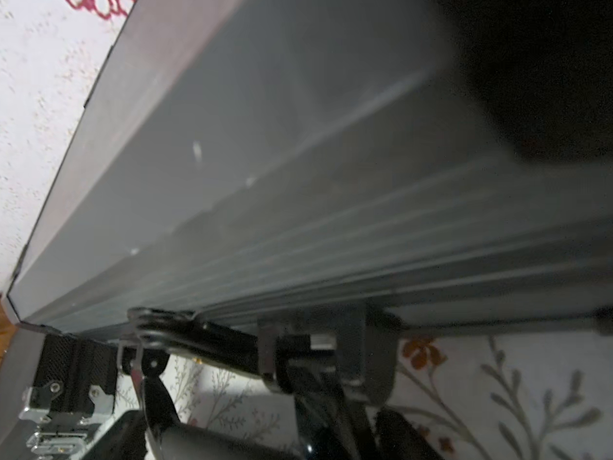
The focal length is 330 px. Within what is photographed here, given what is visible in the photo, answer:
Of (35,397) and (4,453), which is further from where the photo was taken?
(4,453)

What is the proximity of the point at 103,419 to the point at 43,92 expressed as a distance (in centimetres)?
33.3

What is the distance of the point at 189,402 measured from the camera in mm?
179

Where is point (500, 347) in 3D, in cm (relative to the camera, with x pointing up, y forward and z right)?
(-3.1, 9.7, 5.2)

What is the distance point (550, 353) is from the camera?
0.296 ft

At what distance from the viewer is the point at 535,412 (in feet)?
0.287

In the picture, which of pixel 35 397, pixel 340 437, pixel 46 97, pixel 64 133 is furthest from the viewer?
pixel 64 133

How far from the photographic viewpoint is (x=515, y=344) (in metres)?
0.096

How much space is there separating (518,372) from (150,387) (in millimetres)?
142

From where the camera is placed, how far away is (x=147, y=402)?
0.453ft

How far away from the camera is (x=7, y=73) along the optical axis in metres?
0.315

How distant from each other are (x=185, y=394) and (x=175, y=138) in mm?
184

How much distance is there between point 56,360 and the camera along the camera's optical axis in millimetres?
235

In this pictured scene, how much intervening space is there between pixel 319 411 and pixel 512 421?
0.167ft

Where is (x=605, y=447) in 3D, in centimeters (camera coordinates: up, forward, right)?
(-4.4, 7.8, 6.3)

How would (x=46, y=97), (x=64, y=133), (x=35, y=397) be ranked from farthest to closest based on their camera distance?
(x=64, y=133) → (x=46, y=97) → (x=35, y=397)

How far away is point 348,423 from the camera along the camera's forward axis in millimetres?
73

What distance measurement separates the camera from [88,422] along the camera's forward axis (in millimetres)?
240

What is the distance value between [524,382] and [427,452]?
32mm

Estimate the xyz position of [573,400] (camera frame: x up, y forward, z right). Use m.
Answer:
(-0.037, 0.084, 0.061)

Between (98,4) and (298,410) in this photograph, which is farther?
(98,4)
